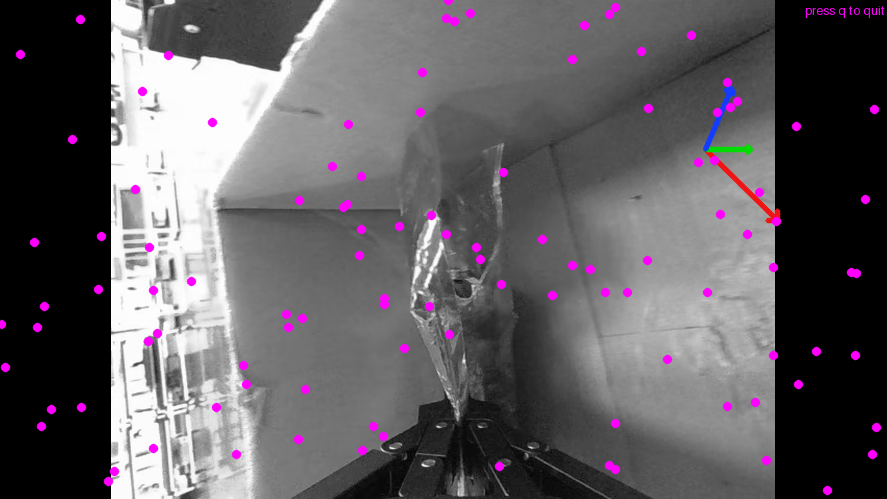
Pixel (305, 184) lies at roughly 22.3 centimetres from the camera.
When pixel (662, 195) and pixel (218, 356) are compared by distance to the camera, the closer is pixel (662, 195).
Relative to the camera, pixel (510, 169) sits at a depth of 26.8 centimetres.
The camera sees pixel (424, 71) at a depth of 14.3 centimetres.
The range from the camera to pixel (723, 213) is 17.9 centimetres.
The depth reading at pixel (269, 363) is 22.5 centimetres.
